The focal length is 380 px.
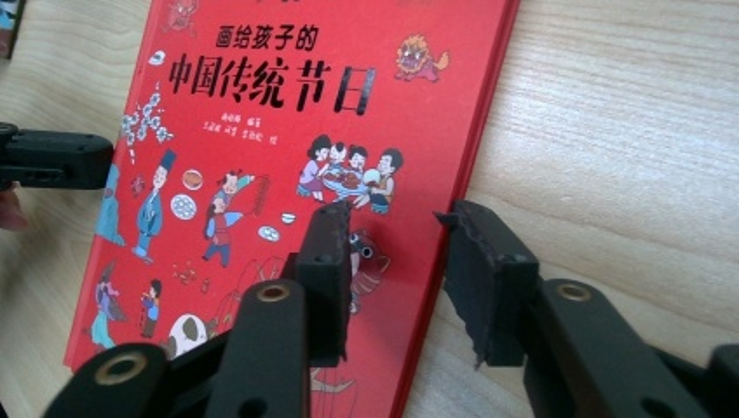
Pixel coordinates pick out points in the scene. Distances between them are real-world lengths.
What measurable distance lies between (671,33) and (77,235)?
28.6 cm

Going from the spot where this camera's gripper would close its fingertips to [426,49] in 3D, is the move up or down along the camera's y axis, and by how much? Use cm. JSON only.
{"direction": "up", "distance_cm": 4.9}

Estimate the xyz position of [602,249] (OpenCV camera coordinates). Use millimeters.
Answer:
(58, 10, 93)

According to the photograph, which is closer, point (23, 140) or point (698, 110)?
point (698, 110)

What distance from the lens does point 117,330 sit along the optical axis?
0.574ft

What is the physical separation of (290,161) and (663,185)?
0.334 feet

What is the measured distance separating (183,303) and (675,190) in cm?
16.4

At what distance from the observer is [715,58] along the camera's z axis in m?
0.09

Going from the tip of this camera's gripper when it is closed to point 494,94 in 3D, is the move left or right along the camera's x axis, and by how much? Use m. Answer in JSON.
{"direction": "right", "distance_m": 0.027}

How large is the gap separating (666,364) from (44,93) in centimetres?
36.1

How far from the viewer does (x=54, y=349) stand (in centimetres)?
22.4

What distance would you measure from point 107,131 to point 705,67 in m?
0.26

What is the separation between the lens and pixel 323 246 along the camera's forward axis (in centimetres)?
7.4

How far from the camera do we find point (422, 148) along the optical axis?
0.10 metres

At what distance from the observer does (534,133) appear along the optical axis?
104mm

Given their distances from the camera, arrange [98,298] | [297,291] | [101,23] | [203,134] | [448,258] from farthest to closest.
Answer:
[101,23], [98,298], [203,134], [448,258], [297,291]

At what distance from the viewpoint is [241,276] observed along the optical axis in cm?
13.2

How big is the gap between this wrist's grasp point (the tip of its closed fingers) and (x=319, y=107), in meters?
0.05

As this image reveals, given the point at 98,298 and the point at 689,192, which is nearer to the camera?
the point at 689,192

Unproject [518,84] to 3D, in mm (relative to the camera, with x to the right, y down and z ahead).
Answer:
(43, -35, 107)

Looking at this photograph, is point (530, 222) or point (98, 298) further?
point (98, 298)

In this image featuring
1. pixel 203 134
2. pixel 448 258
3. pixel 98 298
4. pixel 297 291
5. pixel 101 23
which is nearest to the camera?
pixel 297 291

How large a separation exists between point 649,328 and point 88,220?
26.5 centimetres

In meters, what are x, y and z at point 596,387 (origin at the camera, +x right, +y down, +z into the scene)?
(0.028, 0.022, 0.047)

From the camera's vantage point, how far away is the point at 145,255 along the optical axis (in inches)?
6.66

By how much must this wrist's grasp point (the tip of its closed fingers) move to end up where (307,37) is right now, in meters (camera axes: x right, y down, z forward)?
(-0.029, -0.064, 0.014)

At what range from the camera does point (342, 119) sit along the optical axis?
0.11 meters
